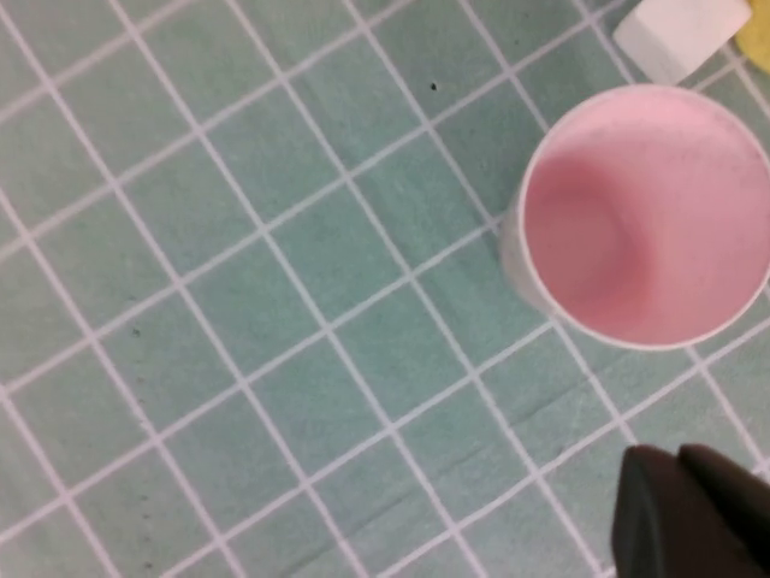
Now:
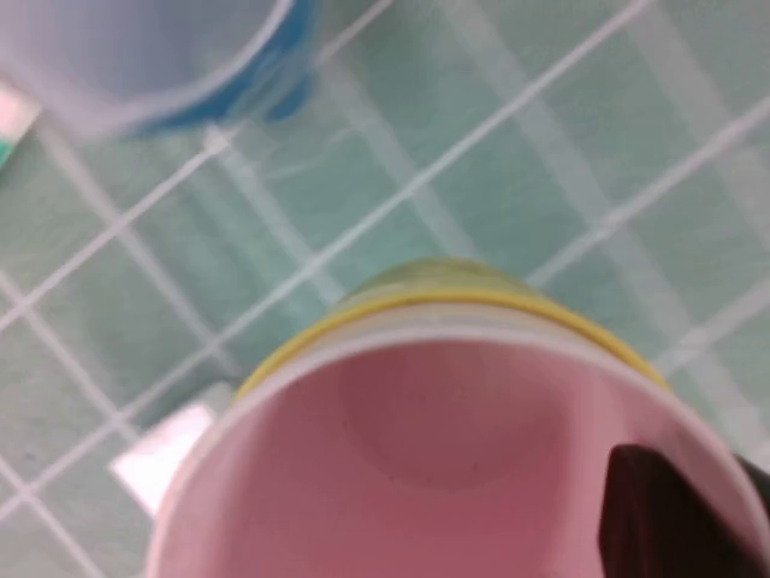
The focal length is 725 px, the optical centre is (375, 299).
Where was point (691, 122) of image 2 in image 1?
out of view
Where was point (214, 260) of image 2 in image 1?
out of view
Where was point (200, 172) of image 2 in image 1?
out of view
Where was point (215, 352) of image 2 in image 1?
out of view
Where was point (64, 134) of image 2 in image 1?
out of view
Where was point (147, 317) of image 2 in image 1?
out of view
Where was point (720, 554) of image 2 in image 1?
on the gripper
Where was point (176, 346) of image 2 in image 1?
out of view
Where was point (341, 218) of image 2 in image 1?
out of view
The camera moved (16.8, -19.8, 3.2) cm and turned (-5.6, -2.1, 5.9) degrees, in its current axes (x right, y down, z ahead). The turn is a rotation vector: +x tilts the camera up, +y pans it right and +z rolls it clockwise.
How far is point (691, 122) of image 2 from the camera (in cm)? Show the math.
In image 1: out of view, so can't triangulate
Depth ~ 25.6 cm
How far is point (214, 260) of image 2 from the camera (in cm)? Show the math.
In image 1: out of view, so can't triangulate
Depth ~ 25.9 cm
